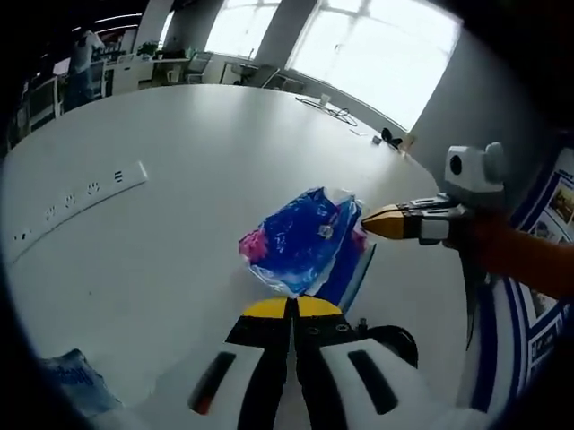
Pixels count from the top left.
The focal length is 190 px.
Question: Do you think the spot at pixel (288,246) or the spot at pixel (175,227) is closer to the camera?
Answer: the spot at pixel (288,246)

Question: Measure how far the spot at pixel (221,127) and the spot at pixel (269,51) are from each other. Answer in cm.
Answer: 266.6 centimeters

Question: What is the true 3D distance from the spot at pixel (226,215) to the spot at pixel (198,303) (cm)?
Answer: 10.4 centimeters

